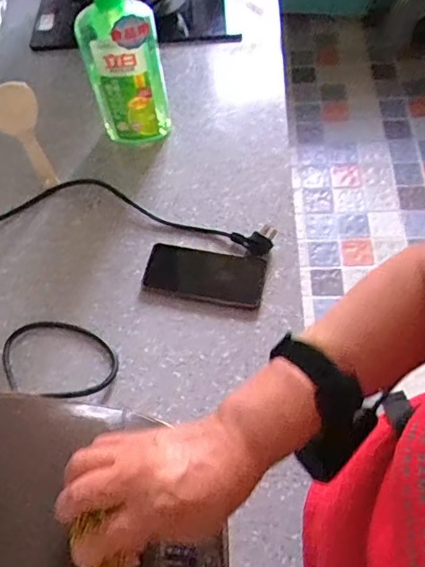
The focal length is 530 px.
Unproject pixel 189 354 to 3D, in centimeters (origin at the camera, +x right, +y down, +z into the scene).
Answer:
(-3.0, 9.1, 68.9)

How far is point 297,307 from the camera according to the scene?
2.343 ft

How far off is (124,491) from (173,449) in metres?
0.04

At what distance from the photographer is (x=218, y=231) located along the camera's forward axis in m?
0.78

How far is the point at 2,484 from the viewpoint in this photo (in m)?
0.41

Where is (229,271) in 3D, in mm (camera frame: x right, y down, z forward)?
(24, -17, 739)

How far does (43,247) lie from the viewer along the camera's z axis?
777 millimetres

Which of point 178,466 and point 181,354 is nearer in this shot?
point 178,466

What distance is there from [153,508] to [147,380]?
0.34m

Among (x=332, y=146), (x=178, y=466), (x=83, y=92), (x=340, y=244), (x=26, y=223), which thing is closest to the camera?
(x=178, y=466)

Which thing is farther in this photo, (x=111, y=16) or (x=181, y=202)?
(x=181, y=202)

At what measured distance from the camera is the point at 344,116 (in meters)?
1.86

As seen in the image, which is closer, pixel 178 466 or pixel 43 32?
pixel 178 466

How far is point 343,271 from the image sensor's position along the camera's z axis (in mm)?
1554

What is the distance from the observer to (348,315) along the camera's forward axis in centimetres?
39.7

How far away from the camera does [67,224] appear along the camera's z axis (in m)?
0.80

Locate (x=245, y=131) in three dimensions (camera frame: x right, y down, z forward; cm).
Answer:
(5.3, -24.6, 85.9)

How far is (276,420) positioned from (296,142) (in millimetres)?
1489

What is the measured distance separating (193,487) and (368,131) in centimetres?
167.8

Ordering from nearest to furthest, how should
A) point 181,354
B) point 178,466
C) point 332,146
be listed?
point 178,466, point 181,354, point 332,146

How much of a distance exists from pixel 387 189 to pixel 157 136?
100.7 centimetres

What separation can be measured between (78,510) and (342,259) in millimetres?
1326

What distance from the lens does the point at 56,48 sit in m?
0.99
